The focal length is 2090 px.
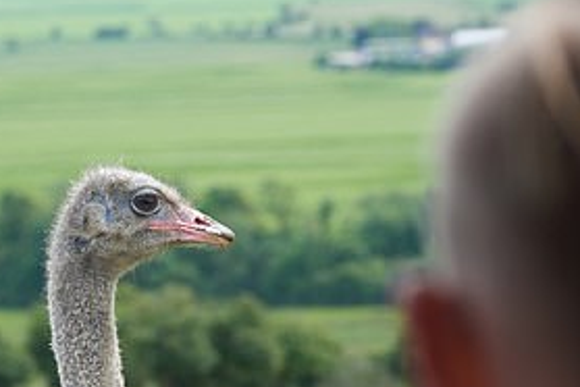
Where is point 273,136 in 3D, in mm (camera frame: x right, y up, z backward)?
(-579, 1982, -72673)

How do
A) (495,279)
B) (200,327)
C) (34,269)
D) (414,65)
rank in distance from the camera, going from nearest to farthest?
(495,279), (200,327), (34,269), (414,65)

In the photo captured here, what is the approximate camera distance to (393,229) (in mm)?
37907

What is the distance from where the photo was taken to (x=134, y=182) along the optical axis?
6416mm

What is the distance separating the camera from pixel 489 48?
153cm

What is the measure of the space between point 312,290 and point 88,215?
29.4 meters

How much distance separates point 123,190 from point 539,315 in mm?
5022

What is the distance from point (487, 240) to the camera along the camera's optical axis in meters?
1.43

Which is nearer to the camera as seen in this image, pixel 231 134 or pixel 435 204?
pixel 435 204

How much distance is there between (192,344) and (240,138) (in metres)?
50.0

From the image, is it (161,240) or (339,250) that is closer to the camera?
(161,240)

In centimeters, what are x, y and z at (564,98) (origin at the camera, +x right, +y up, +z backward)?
(18, 6, -140)

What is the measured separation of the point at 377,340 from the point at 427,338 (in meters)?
28.8

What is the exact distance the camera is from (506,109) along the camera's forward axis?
4.67 ft

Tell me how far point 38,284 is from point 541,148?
30596 mm

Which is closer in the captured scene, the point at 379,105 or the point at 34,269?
the point at 34,269

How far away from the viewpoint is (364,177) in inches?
2309

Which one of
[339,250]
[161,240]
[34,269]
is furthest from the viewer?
[339,250]

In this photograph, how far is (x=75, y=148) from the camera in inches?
2785

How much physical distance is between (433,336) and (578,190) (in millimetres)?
183

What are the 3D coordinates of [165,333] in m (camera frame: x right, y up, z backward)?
(-1.35, -1.52, -22.60)

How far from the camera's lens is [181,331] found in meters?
22.7

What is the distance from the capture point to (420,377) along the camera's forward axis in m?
1.57
